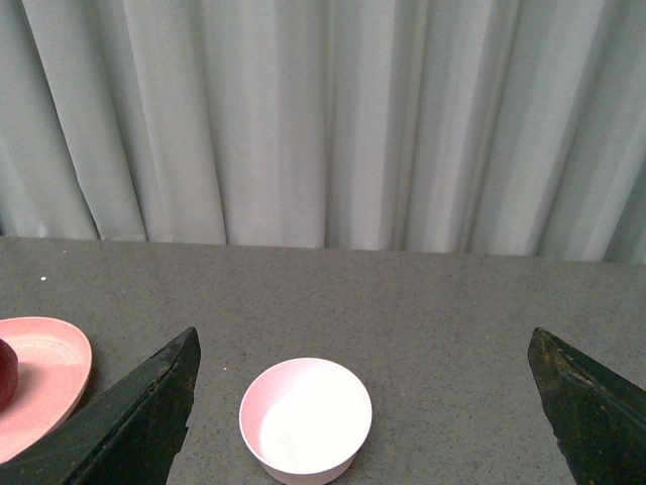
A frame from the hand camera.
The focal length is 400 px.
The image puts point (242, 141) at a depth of 61.3 cm.
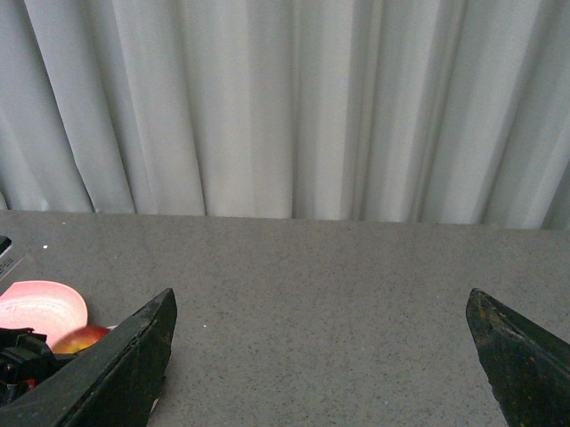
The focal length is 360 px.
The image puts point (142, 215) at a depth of 70.9 cm.
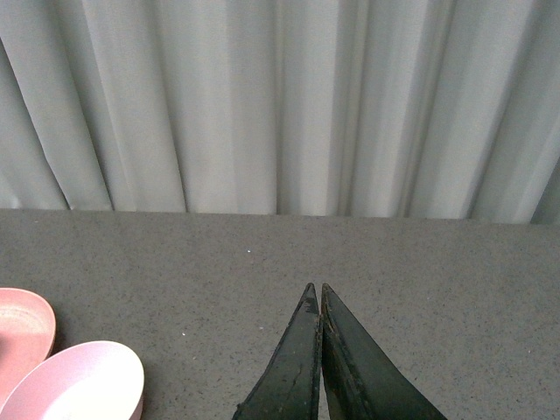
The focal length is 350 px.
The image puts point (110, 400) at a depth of 34.5 cm.
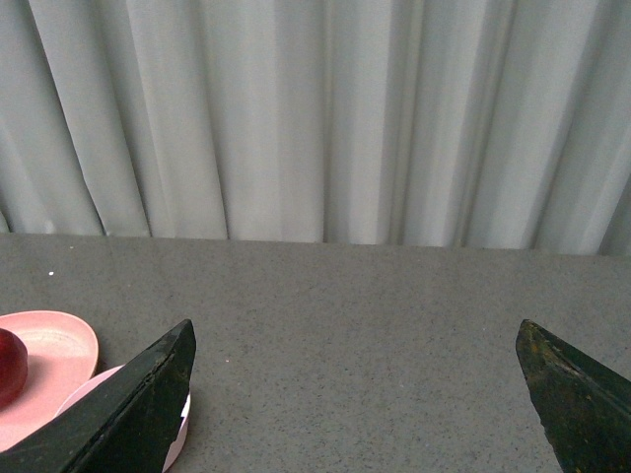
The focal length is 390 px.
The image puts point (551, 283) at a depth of 59.6 cm.
